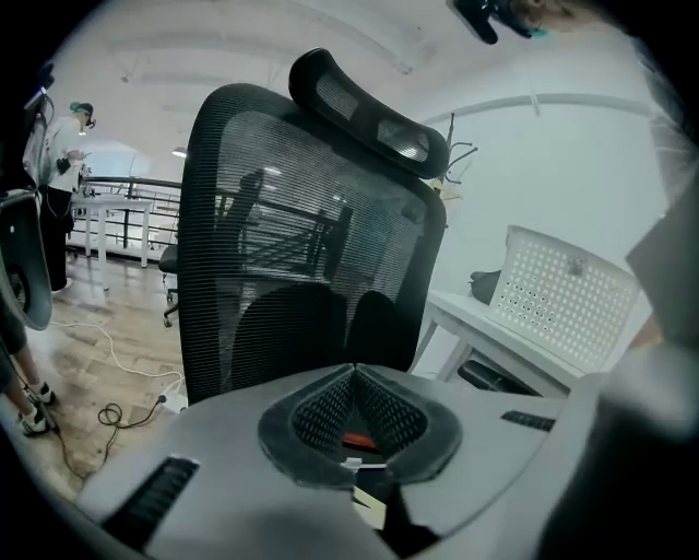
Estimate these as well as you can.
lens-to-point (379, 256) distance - 0.319 m
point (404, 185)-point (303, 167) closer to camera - point (303, 167)
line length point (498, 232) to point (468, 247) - 0.191 m
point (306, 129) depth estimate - 0.194 m
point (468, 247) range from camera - 0.836 m
